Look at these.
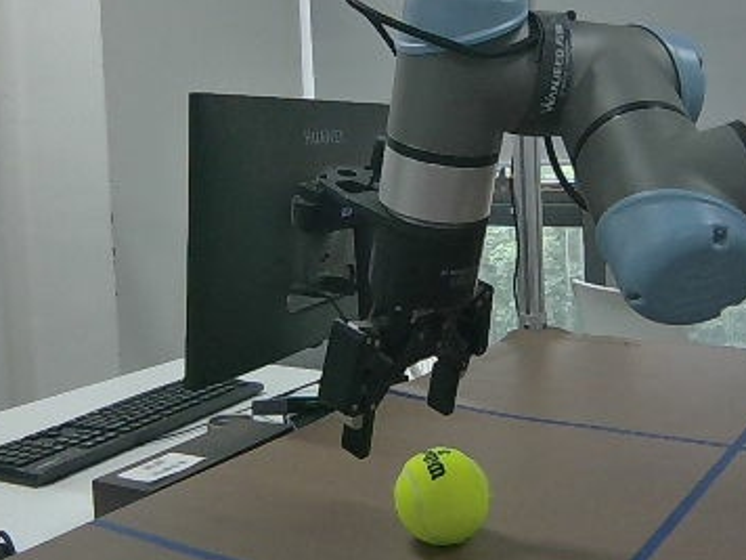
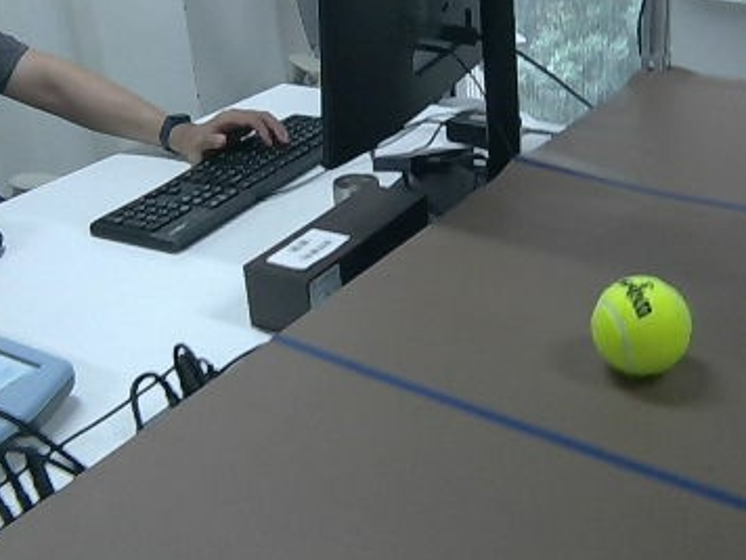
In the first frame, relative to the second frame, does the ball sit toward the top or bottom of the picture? bottom
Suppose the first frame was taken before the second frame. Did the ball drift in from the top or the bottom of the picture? the bottom
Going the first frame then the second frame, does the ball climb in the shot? yes
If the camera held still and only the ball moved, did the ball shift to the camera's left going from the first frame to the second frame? no
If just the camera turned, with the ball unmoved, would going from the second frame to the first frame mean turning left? no
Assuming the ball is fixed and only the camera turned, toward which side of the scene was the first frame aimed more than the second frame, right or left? right
